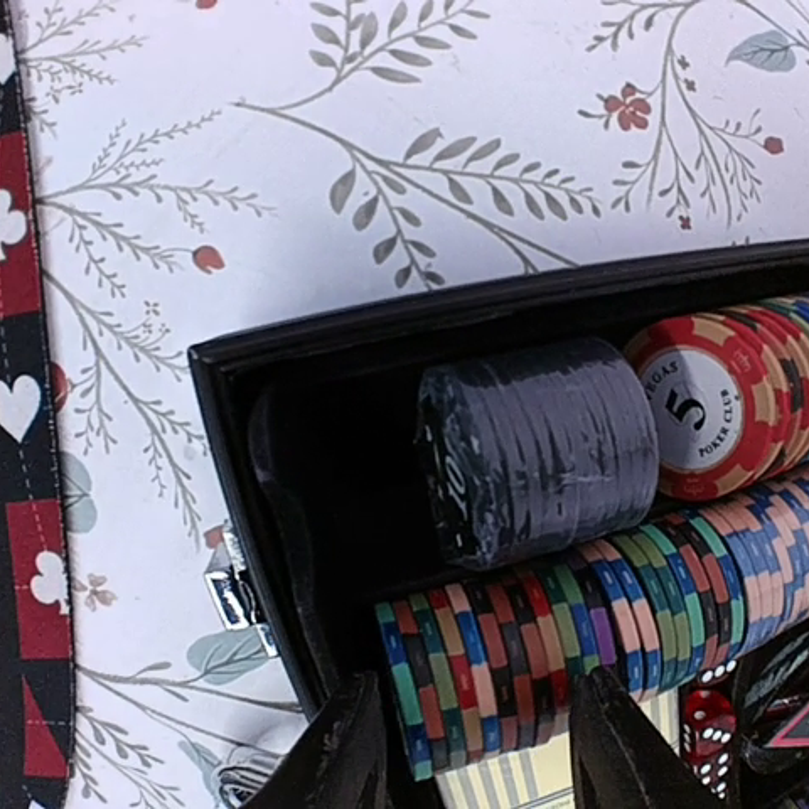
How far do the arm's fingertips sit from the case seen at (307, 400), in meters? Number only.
0.060
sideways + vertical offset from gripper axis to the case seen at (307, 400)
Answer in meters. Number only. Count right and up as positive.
(-0.029, 0.047)
